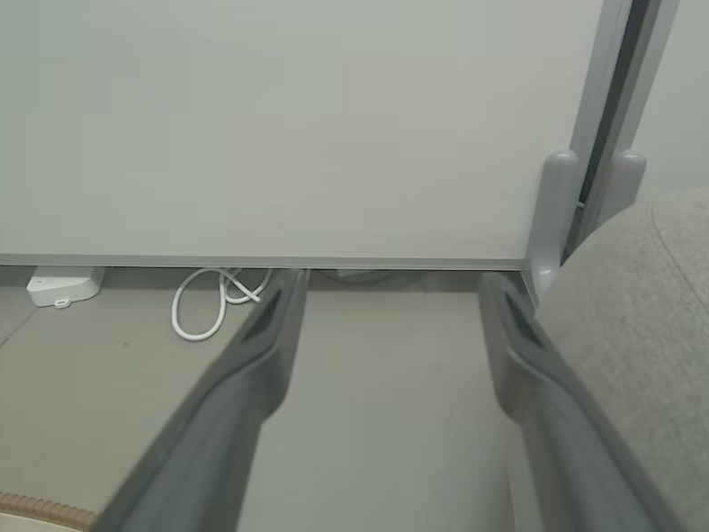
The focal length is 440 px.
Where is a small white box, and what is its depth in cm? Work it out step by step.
Position in the image: (61, 284)
Endpoints: (27, 286), (99, 288)
Span in pixels = sqrt((99 - 27)^2 + (288 - 286)^2) = 72 px
Real span ≈ 10.2 cm
Distance from the camera = focal length * real span / span in pixels = 440 * 10.2 / 72 = 62.3 cm
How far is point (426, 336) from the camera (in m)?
0.617
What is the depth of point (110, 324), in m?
0.630
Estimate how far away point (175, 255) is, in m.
0.627
